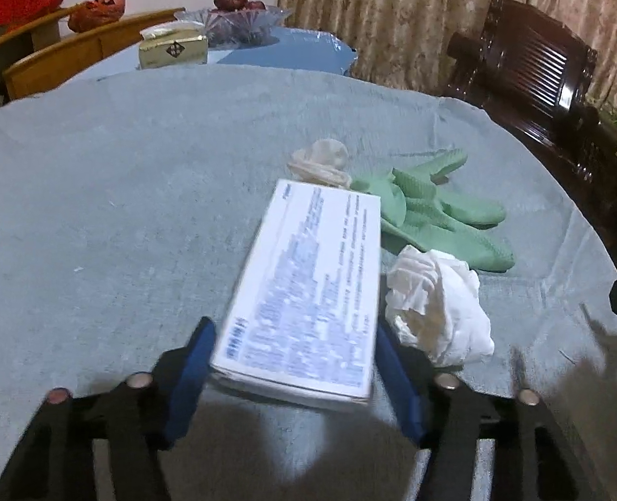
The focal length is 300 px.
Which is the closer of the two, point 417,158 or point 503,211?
point 503,211

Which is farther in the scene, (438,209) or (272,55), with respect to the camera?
(272,55)

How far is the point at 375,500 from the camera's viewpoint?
0.089 meters

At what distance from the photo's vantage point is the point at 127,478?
0.122ft

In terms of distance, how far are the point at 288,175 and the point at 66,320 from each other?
0.576ft

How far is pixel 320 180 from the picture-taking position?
16.9 centimetres

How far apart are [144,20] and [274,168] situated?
124.2cm

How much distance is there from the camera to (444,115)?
13.38 inches

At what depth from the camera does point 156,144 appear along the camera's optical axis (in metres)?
0.228

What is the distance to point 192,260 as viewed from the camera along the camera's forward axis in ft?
0.513

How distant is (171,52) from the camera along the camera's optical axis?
36.9 centimetres

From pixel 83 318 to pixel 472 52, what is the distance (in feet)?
4.407

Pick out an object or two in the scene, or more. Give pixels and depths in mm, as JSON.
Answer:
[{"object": "small beige wad", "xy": [323, 161], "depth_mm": 174}, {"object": "white printed box", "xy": [311, 291], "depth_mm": 110}, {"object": "crumpled white tissue", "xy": [438, 305], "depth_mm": 110}]

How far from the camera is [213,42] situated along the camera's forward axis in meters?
0.489

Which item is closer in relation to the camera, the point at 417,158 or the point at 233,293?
the point at 233,293

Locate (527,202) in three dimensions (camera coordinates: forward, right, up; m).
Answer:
(0.238, 0.218, 0.047)

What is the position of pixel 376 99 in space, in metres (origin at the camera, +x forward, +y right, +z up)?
(0.340, 0.088, 0.191)

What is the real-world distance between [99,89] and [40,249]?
0.325m
